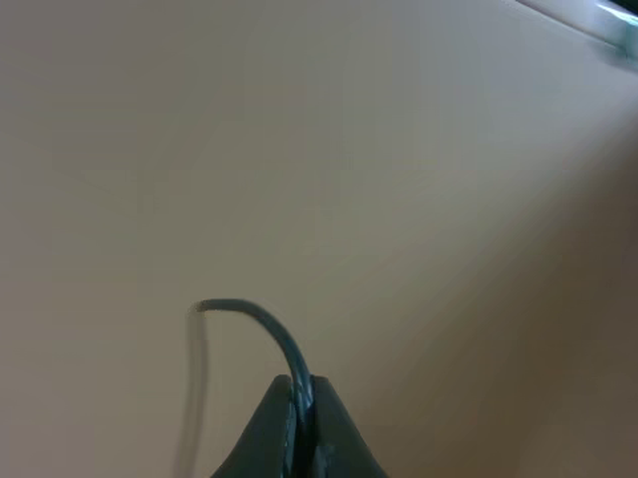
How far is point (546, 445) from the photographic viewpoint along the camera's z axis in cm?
48.2

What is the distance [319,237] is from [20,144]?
8.63 inches

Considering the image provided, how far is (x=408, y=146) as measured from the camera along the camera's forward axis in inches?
13.67

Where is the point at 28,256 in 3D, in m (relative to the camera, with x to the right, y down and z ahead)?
(-0.205, 0.013, 0.295)

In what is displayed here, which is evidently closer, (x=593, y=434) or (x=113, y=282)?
(x=113, y=282)

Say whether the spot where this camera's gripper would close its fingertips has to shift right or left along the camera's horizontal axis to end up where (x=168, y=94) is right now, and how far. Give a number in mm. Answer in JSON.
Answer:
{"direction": "left", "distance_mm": 98}

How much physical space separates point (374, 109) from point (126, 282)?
229 mm

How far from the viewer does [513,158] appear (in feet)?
1.24

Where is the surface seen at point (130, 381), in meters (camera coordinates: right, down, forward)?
(-0.156, 0.119, 0.351)

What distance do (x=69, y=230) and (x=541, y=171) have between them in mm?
391

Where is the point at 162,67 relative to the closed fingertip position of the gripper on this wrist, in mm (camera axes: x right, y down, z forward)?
(-99, -148, 184)

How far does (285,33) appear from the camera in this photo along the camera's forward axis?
0.964 feet

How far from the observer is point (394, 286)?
38.9cm

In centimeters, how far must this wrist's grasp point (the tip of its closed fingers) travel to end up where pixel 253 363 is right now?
29.7

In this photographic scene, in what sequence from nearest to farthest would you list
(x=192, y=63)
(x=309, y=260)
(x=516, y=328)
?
(x=192, y=63) → (x=309, y=260) → (x=516, y=328)

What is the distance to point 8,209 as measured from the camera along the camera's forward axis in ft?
0.92

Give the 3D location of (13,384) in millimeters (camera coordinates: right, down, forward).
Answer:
(-238, 113, 324)

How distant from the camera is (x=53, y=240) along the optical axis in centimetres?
29.7

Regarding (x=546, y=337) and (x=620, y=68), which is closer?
(x=620, y=68)

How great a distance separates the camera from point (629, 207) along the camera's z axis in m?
0.43

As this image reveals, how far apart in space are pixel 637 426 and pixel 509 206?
25.9cm

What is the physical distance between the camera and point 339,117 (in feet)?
1.06

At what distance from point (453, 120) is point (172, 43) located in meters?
0.22

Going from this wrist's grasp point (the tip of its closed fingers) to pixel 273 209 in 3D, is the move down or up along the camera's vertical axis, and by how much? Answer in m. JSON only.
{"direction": "up", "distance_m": 0.058}

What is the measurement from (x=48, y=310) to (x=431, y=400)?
36.1 cm

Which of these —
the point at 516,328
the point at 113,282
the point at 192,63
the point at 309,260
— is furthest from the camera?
the point at 516,328

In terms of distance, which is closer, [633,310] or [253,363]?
[253,363]
